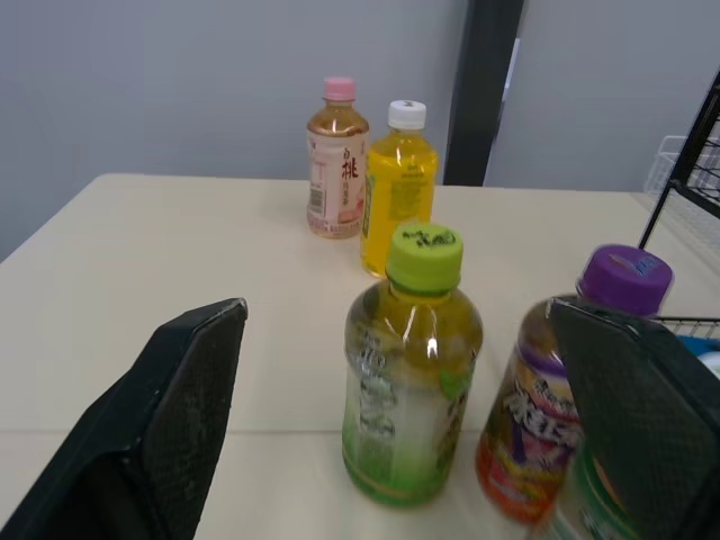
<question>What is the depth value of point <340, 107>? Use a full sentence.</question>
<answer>In camera coordinates, point <340, 107> has a depth of 41.2 centimeters.</answer>
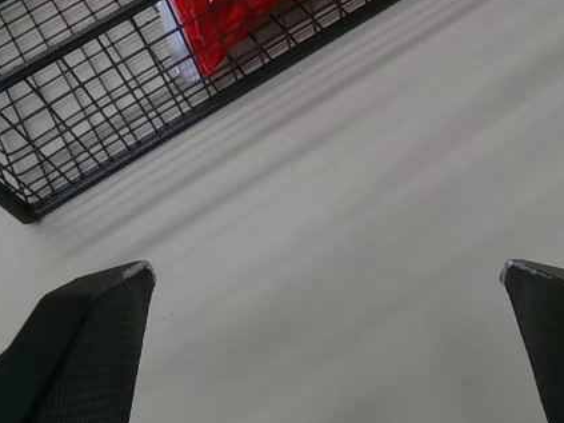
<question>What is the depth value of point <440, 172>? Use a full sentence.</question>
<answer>In camera coordinates, point <440, 172> has a depth of 20.3 centimeters.</answer>
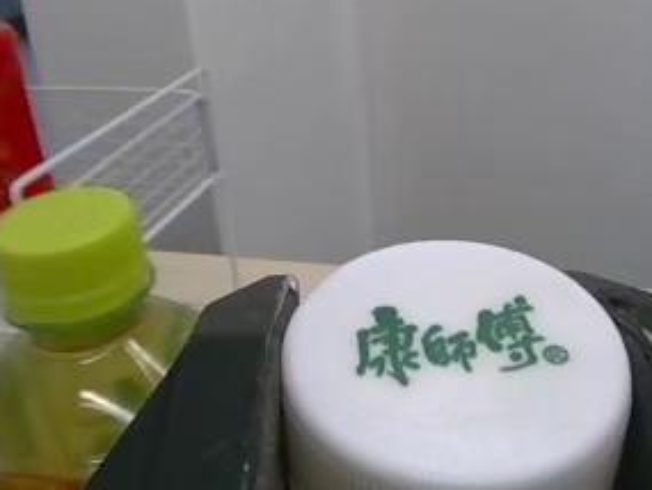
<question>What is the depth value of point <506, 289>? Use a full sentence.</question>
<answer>In camera coordinates, point <506, 289> has a depth of 8.6 centimeters.</answer>
